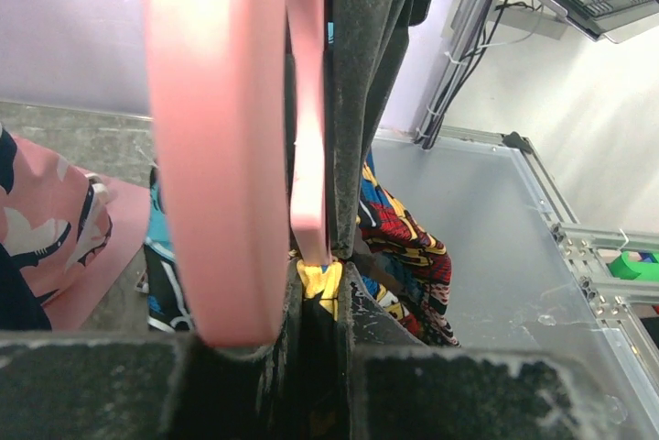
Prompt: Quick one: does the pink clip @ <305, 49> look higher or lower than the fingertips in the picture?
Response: higher

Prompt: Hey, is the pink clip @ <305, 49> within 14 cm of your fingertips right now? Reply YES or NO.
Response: YES

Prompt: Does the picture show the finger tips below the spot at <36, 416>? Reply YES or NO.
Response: NO

